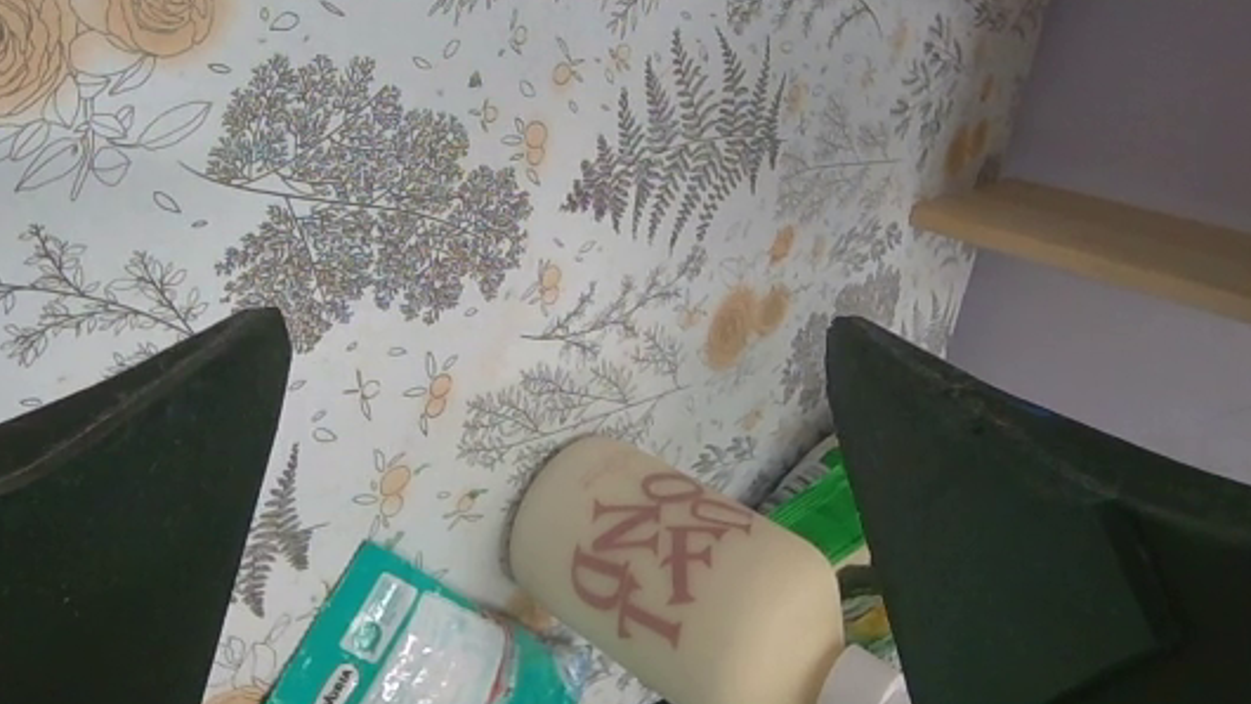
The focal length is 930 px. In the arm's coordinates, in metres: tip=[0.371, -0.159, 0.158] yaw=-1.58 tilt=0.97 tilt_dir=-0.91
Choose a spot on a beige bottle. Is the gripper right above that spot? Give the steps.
Beige bottle: pixel (688, 587)
Going straight down, the gripper lands at: (154, 170)
Error right in the image ≈ 0.131 m
Error up in the image ≈ -0.167 m
Image right, in the arm's axes = (cos(yaw), sin(yaw)) = (cos(-1.58), sin(-1.58)) = (-0.009, -1.000)
Image up, in the arm's axes = (-sin(yaw), cos(yaw)) = (1.000, -0.009)
Move = error right × image right + error up × image up = 0.131 × (-0.009, -1.000) + (-0.167) × (1.000, -0.009) = (-0.168, -0.129) m
New position = tip + move = (0.371, -0.159) + (-0.168, -0.129) = (0.203, -0.288) m
Length of the move = √((-0.168)² + (-0.129)²) = 0.212 m
Lined up (within 0.02 m)? 0.212 ≥ 0.02, so no
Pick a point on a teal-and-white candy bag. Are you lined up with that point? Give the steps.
Teal-and-white candy bag: pixel (409, 681)
Going straight down, the gripper lands at: (154, 170)
Error right in the image ≈ 0.058 m
Error up in the image ≈ -0.202 m
Image right, in the arm's axes = (cos(yaw), sin(yaw)) = (cos(-1.58), sin(-1.58)) = (-0.009, -1.000)
Image up, in the arm's axes = (-sin(yaw), cos(yaw)) = (1.000, -0.009)
Move = error right × image right + error up × image up = 0.058 × (-0.009, -1.000) + (-0.202) × (1.000, -0.009) = (-0.203, -0.056) m
New position = tip + move = (0.371, -0.159) + (-0.203, -0.056) = (0.168, -0.215) m
Length of the move = √((-0.203)² + (-0.056)²) = 0.211 m
Lined up (within 0.02 m)? 0.211 ≥ 0.02, so no
